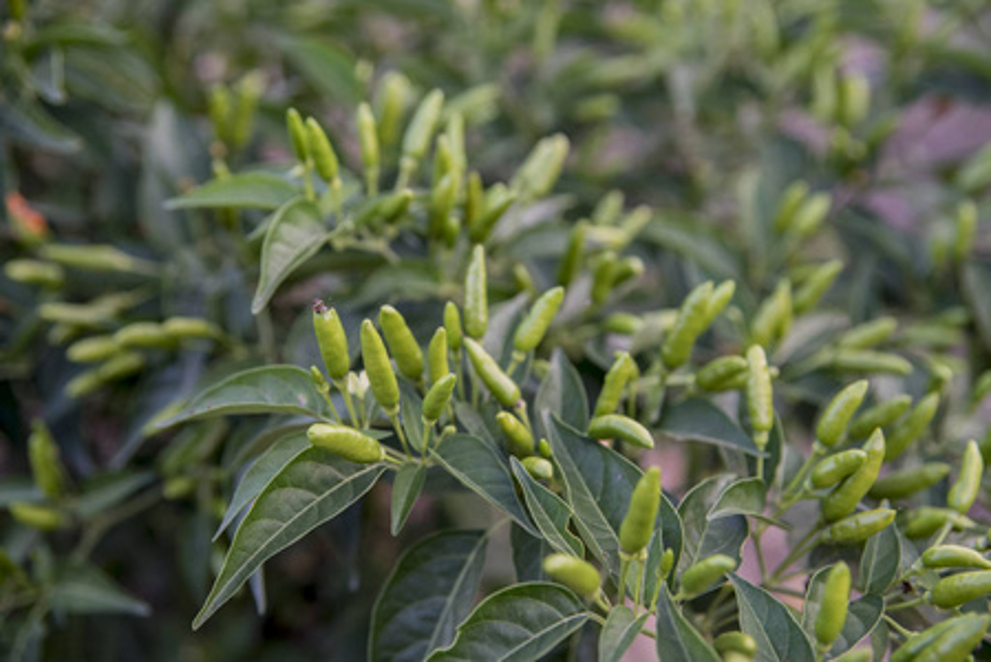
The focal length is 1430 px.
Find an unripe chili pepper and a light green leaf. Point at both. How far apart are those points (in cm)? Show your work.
Unripe chili pepper: pixel (760, 396), depth ≈ 40.0 cm
Light green leaf: pixel (290, 515), depth ≈ 36.6 cm
Offset across the image ≈ 12.9 cm
Depth offset = 40.0 - 36.6 = 3.4 cm
Distance = sqrt(offset across the image^2 + depth offset^2) = sqrt(12.9^2 + 3.4^2) = 13.3 cm
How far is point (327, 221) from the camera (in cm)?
42.9
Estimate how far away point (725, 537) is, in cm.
38.8
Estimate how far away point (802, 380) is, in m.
0.49
